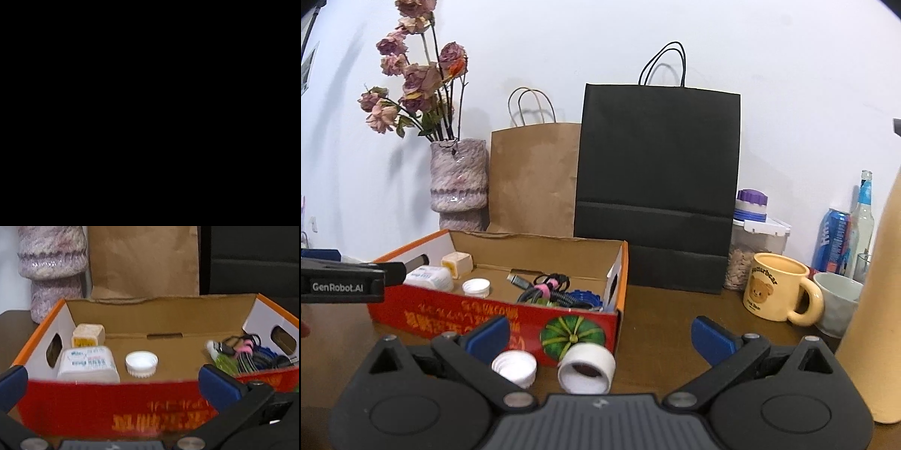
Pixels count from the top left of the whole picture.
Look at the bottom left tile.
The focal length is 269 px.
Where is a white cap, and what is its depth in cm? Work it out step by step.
Pixel: (141, 364)
Edge pixels: (125, 364), (157, 364)
Size in the image = 157 - 125 = 32 px
True size ≈ 4.0 cm
Distance from the camera = focal length · true size / size in the image = 269 · 4.0 / 32 = 33.6 cm
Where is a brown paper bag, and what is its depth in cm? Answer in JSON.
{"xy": [142, 241], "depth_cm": 47.0}
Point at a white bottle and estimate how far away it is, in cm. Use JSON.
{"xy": [87, 365], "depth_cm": 27.6}
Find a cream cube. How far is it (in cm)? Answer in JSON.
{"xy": [88, 335], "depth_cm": 37.5}
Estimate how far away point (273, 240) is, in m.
0.388
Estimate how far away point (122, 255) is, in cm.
48.6
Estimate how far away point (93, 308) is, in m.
0.426
